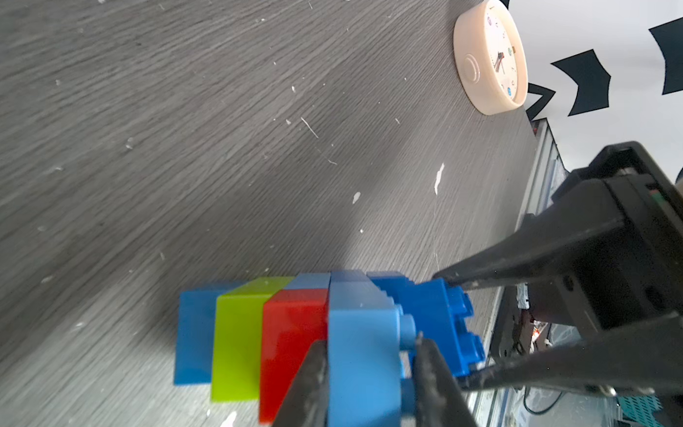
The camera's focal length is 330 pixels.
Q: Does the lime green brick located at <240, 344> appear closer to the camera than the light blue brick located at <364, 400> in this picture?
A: Nope
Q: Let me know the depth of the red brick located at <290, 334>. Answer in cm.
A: Approximately 9.5 centimetres.
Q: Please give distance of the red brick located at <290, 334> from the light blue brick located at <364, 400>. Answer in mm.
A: Estimated: 26 millimetres.
